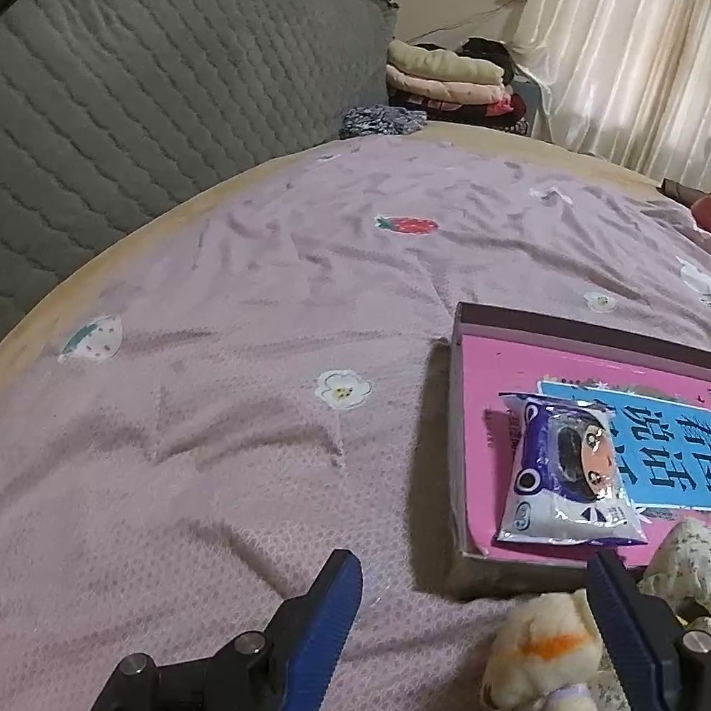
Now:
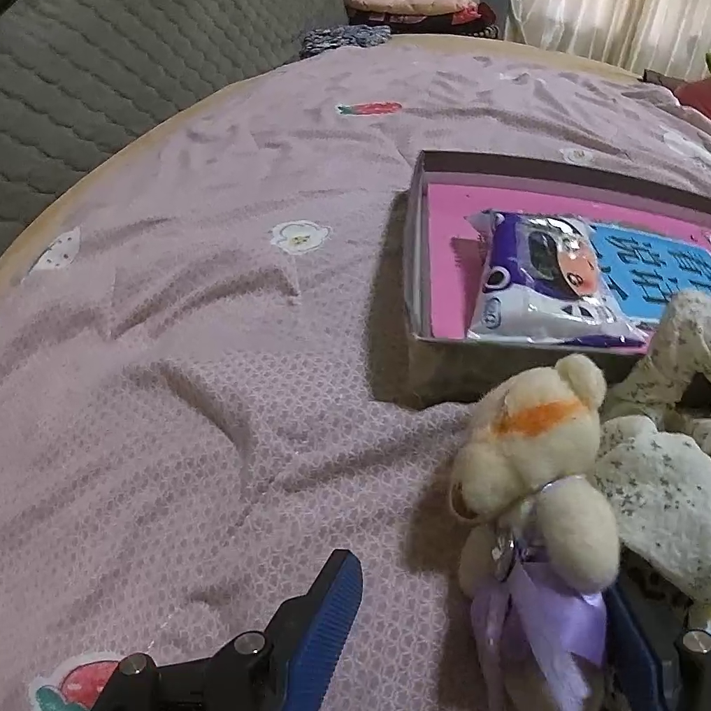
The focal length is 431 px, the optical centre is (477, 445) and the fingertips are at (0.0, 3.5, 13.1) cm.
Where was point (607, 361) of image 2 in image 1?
[615, 571]
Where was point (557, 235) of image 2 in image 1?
[582, 429]
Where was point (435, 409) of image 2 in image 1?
[472, 605]
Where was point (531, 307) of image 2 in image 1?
[557, 513]
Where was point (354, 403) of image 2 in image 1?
[401, 591]
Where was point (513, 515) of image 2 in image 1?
[527, 708]
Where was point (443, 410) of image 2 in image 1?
[478, 606]
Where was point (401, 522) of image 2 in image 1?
[439, 693]
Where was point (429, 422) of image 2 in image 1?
[466, 617]
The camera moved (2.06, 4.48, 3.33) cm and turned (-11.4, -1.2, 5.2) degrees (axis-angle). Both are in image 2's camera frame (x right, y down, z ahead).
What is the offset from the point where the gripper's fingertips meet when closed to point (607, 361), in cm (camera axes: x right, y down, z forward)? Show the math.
In image 1: (615, 571)
Lens distortion: too large to triangulate
Estimated depth ≈ 14.9 cm
Right of the camera ≈ 4.7 cm
Down from the camera ≈ -3.0 cm
Offset = (right, down, depth) − fingertips = (4.7, -3.0, 14.9) − (0.0, 3.5, 13.1) = (4.7, -6.5, 1.8) cm
Would the fingertips close on that exact spot? no
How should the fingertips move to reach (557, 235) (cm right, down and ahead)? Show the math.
In image 1: (582, 429)
Lens distortion: too large to triangulate
Estimated depth ≈ 19.6 cm
Right of the camera ≈ 4.0 cm
Down from the camera ≈ -10.6 cm
Offset = (right, down, depth) − fingertips = (4.0, -10.6, 19.6) − (0.0, 3.5, 13.1) = (4.0, -14.1, 6.5) cm
Would the fingertips close on that exact spot? no
